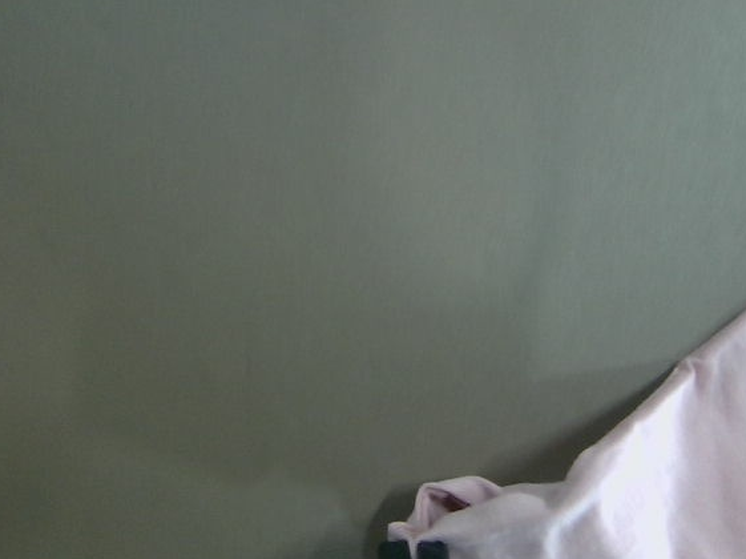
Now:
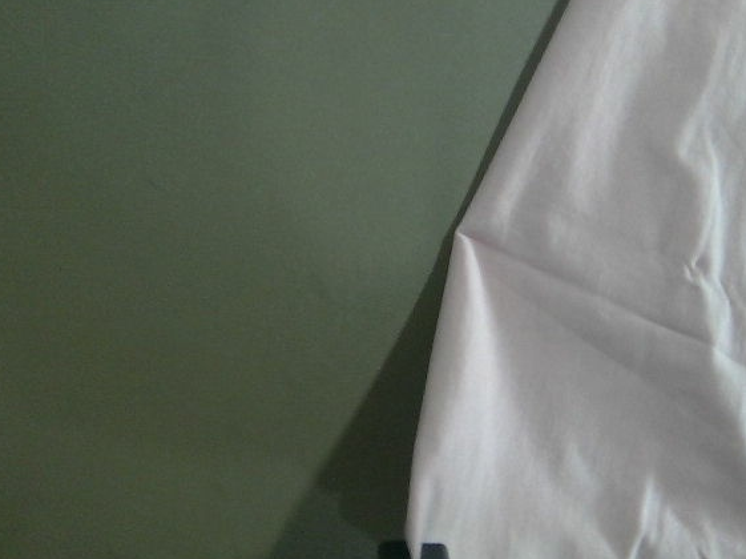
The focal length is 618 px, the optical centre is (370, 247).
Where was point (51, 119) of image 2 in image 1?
out of view
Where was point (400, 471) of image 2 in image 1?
out of view
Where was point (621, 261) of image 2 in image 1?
out of view
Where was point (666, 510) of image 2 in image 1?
out of view
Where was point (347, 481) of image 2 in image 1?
out of view
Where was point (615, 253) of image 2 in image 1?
out of view
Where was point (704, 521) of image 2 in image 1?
out of view
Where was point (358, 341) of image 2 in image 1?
out of view
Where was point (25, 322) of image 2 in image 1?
out of view
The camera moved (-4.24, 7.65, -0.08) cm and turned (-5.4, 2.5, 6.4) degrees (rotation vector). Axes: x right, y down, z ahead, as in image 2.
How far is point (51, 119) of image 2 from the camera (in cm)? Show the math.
Match in image 1: out of view, so can't triangulate
Estimated depth ≈ 19.4 cm
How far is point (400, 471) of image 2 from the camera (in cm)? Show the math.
Match in image 1: out of view, so can't triangulate
Estimated depth ≈ 19.3 cm
